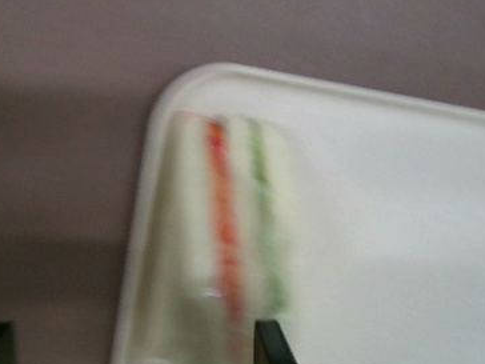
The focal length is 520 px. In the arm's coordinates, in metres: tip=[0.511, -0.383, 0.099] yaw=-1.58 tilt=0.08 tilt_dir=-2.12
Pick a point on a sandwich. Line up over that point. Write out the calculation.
Sandwich: at (229, 240)
Spot straight below the gripper: (159, 234)
Error right in the image ≈ 0.030 m
Error up in the image ≈ 0.007 m
Image right, in the arm's axes = (cos(yaw), sin(yaw)) = (cos(-1.58), sin(-1.58)) = (-0.009, -1.000)
Image up, in the arm's axes = (-sin(yaw), cos(yaw)) = (1.000, -0.009)
Move = error right × image right + error up × image up = 0.030 × (-0.009, -1.000) + 0.007 × (1.000, -0.009) = (0.007, -0.030) m
Goal = tip + move = (0.511, -0.383) + (0.007, -0.030) = (0.518, -0.413) m
Length of the move = √(0.007² + (-0.030)²) = 0.031 m
Lined up before the move (within 0.02 m)? 0.031 ≥ 0.02, so no
